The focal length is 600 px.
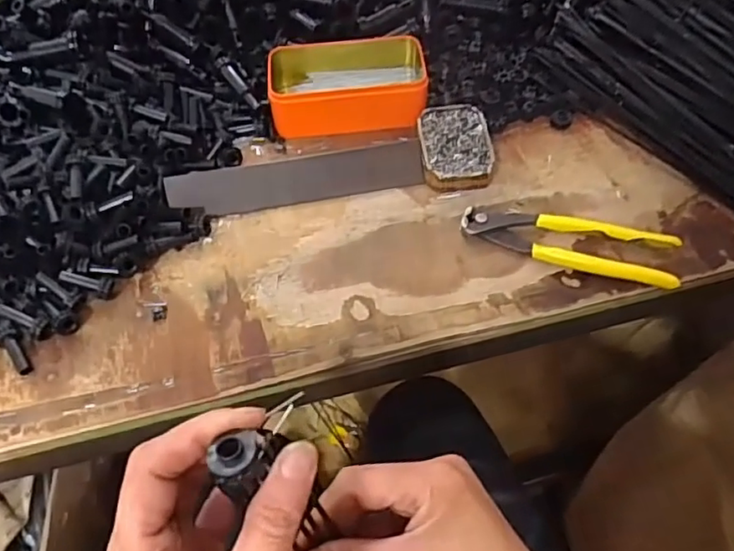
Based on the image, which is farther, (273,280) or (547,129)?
(547,129)

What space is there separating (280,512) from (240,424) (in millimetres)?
35

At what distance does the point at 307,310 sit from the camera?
460mm

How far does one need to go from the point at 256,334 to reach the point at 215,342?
0.100 feet

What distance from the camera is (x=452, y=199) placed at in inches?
20.28

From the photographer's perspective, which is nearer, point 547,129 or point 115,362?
point 115,362

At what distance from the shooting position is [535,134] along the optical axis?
21.61 inches

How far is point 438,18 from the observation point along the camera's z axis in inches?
23.27

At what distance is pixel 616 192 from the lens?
1.675 ft

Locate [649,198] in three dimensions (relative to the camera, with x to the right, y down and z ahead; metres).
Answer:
(0.235, -0.064, 0.500)

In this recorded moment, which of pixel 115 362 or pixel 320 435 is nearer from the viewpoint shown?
pixel 115 362

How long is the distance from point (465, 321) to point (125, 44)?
1.316 ft

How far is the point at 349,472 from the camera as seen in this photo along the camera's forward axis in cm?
29.1

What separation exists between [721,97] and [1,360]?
610 millimetres

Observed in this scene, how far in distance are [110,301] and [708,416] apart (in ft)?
1.901

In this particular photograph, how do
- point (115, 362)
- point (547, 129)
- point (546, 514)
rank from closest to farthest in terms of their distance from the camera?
point (115, 362), point (547, 129), point (546, 514)

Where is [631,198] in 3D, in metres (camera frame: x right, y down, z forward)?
(0.222, -0.065, 0.505)

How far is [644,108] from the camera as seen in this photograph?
21.14 inches

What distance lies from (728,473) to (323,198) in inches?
19.00

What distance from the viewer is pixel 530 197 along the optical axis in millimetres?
509

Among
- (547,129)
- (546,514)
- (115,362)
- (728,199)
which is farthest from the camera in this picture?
(546,514)

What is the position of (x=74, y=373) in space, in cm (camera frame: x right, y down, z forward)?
(-21.0, 7.1, 43.2)

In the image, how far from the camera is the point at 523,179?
1.724ft
